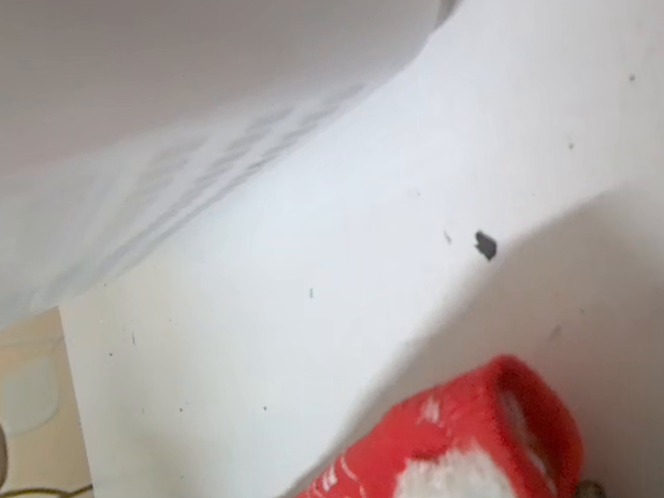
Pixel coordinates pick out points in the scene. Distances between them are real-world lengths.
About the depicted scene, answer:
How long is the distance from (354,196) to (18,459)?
0.72 meters

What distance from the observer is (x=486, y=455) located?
10.0 centimetres

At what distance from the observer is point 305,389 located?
18.6 cm

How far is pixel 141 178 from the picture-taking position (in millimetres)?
105

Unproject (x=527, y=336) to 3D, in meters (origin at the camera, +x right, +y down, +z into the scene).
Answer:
(0.034, 0.015, 0.102)

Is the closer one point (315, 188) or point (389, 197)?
point (389, 197)

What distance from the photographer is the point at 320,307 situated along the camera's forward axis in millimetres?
168

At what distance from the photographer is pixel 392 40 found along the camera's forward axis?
0.333 feet

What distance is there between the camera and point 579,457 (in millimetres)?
92

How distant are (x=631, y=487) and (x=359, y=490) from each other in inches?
2.72

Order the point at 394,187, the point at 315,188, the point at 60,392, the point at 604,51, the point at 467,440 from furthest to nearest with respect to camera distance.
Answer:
the point at 60,392, the point at 315,188, the point at 394,187, the point at 467,440, the point at 604,51

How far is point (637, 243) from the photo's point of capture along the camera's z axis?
79 mm

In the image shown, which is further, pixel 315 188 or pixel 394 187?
pixel 315 188

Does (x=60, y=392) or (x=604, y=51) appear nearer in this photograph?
(x=604, y=51)

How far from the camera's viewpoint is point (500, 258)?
0.10 meters

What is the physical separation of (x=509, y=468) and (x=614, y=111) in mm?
54

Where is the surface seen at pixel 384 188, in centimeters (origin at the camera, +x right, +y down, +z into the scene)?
(1.2, -1.2, 13.1)

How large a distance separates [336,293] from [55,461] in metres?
0.70

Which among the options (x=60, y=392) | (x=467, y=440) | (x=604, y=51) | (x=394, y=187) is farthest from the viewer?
(x=60, y=392)

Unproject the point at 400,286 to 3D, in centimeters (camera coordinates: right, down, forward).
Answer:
(1.5, 0.7, 13.3)

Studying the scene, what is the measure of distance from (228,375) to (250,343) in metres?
0.03

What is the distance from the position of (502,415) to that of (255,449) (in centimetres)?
14.9

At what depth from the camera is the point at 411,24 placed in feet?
0.33
